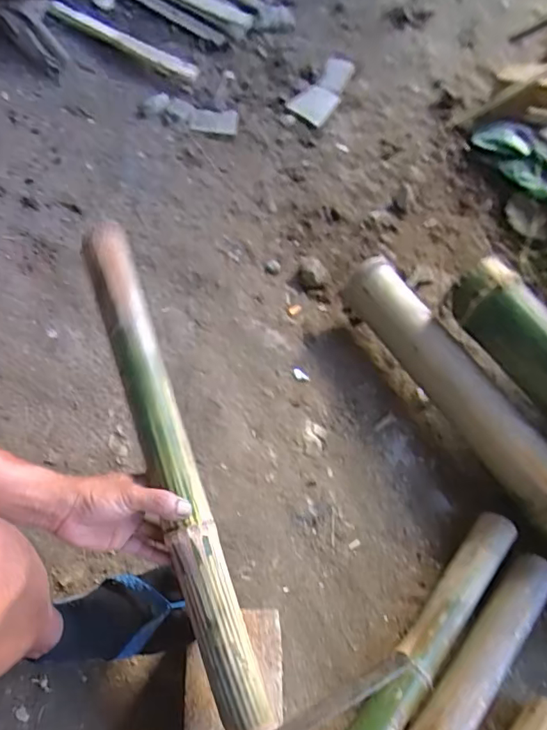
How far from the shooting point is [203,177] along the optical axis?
110.0 cm

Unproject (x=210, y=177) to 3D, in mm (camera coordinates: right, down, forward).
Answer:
(-146, -353, 1104)

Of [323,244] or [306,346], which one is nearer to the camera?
[306,346]

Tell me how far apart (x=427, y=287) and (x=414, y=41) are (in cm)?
83.9

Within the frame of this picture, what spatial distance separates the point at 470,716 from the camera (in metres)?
0.540

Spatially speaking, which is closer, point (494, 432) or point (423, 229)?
point (494, 432)

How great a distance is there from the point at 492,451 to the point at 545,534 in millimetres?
126

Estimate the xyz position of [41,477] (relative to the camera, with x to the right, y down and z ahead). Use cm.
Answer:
(-20.1, 9.6, 38.3)

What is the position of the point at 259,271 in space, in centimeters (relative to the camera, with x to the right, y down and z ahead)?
(-4.0, -15.4, 97.8)

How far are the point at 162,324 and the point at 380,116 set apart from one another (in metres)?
0.800

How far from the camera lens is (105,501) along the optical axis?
15.61 inches

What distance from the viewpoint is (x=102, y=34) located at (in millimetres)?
1269

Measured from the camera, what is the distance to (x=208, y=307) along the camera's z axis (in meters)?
0.894

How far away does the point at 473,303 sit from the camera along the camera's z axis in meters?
0.790

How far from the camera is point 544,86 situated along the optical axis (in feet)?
4.166

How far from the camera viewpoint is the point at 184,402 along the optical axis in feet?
2.470

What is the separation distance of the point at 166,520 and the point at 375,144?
3.498ft

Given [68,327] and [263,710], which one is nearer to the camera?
[263,710]

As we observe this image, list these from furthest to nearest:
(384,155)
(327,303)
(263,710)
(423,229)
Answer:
1. (384,155)
2. (423,229)
3. (327,303)
4. (263,710)

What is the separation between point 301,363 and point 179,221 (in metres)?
0.375

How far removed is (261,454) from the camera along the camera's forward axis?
2.377 feet

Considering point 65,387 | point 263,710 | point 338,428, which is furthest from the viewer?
point 338,428

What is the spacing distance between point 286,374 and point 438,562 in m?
0.361
